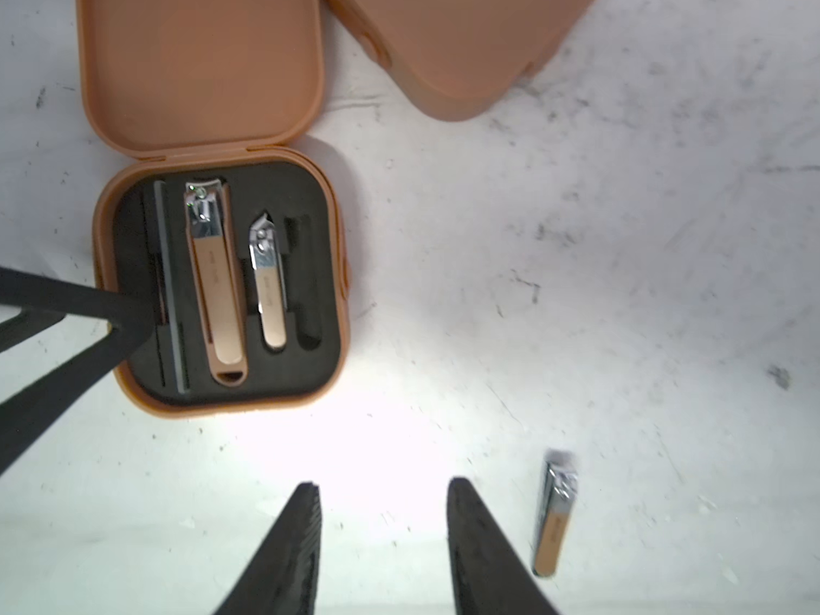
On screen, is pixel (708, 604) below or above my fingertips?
below

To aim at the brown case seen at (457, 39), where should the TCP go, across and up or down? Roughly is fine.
right by 3 cm, then up by 11 cm

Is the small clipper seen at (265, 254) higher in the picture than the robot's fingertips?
yes

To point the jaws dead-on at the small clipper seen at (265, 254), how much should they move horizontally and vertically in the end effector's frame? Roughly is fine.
left by 5 cm, then up by 3 cm

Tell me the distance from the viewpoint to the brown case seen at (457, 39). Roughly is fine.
14 cm

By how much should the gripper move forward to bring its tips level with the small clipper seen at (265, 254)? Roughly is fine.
9 cm

